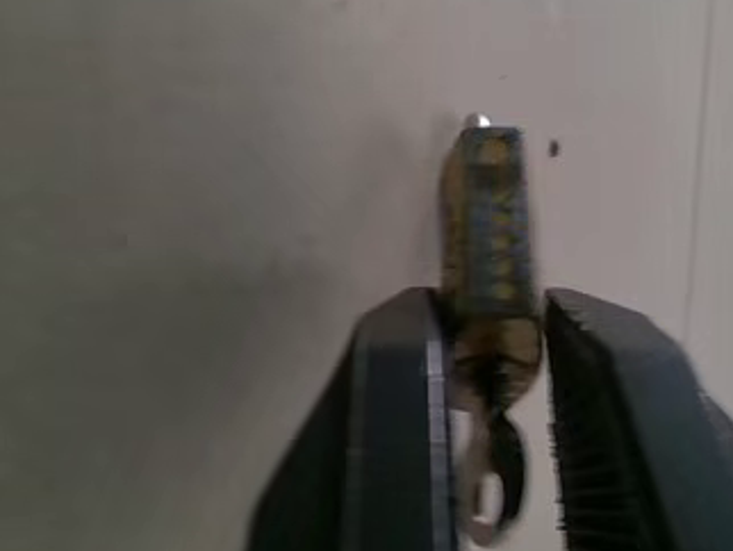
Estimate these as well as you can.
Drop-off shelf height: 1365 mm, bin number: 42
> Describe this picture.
Two dark gripper jaws hold a small brass-coloured object that looks like a combination padlock, over a plain pale surface.
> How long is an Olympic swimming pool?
An Olympic swimming pool is 50 metres long.
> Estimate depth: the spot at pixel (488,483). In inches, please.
about 4.1 inches
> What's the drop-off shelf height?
1365 mm
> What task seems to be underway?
A gripper is holding a small brass-coloured object, seemingly to pick it up or put it down.
